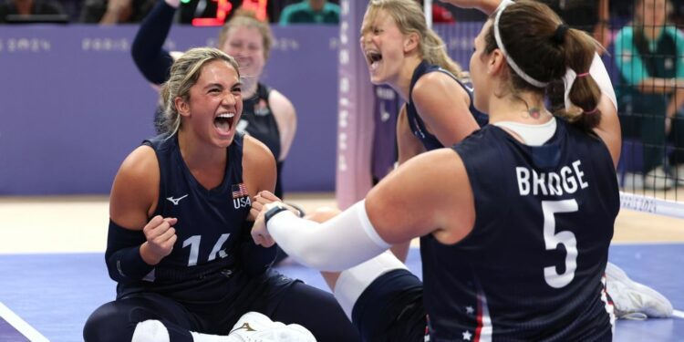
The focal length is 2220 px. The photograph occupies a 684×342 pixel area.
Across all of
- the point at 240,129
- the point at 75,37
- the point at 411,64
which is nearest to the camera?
the point at 411,64

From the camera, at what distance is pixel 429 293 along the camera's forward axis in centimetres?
558

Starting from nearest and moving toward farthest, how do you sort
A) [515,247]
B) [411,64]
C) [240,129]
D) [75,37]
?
[515,247]
[411,64]
[240,129]
[75,37]

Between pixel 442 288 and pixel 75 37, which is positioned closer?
pixel 442 288

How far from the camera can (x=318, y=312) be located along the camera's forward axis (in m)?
7.90

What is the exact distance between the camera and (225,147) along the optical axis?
7.72 m

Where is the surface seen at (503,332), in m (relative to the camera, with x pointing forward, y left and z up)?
(5.41, -0.39, -0.39)

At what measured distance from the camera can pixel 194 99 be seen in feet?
25.0

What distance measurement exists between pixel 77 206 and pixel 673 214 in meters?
7.24

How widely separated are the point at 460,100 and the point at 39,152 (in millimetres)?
9950

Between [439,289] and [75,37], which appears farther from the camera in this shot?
[75,37]

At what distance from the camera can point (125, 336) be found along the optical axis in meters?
7.13

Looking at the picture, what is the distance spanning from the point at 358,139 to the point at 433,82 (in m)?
7.08

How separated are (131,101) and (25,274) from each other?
23.5ft

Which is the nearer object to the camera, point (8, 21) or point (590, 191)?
point (590, 191)

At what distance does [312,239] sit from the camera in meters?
5.55

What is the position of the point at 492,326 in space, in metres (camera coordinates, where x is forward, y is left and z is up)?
(5.41, -0.37, -0.38)

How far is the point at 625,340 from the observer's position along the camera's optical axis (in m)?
8.81

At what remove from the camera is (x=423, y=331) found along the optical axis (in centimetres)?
595

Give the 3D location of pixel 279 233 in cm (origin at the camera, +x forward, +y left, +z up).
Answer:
(579, 16, -16)

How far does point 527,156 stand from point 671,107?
46.6 ft

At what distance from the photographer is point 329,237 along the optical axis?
17.9ft

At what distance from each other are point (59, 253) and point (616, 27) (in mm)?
3828
